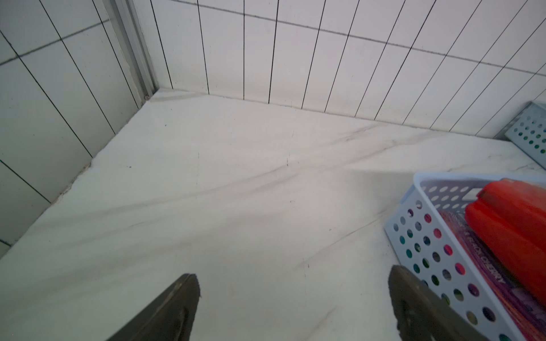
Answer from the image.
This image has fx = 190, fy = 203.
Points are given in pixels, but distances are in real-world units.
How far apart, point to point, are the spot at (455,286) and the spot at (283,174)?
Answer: ~8.0in
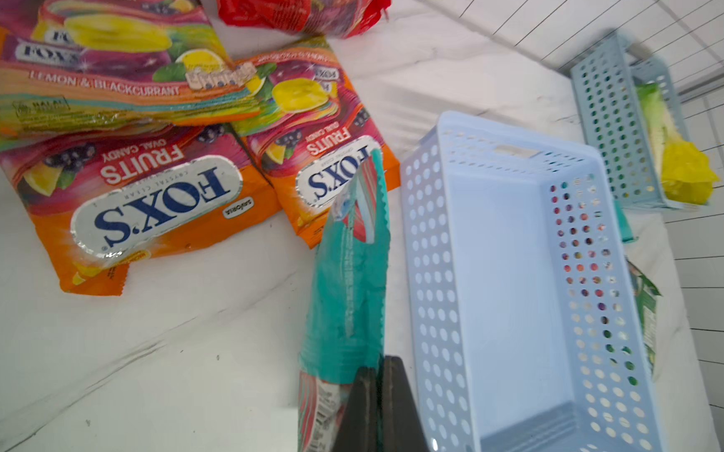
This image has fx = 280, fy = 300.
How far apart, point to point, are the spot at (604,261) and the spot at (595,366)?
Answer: ~4.5in
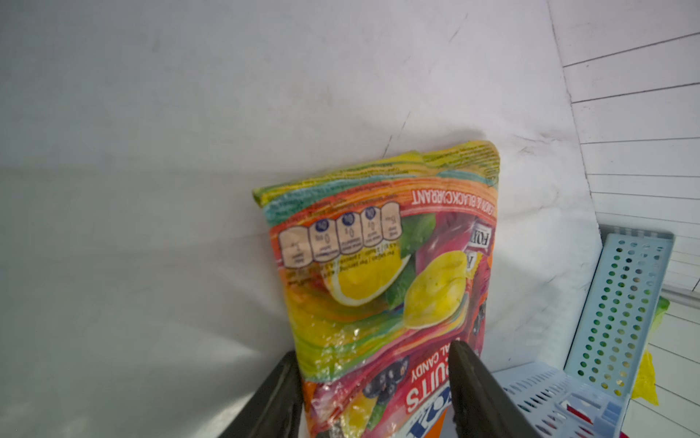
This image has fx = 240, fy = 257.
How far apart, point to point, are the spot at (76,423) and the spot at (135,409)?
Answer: ~0.4in
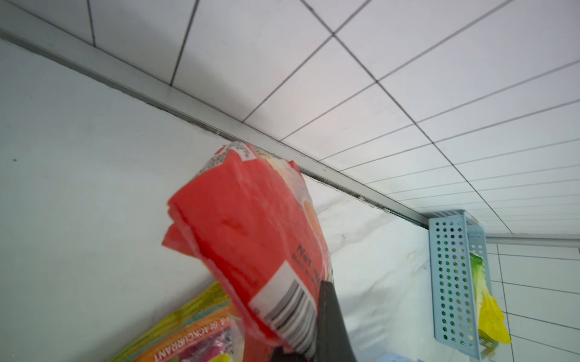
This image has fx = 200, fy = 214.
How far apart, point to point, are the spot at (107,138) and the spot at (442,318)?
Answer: ~25.5in
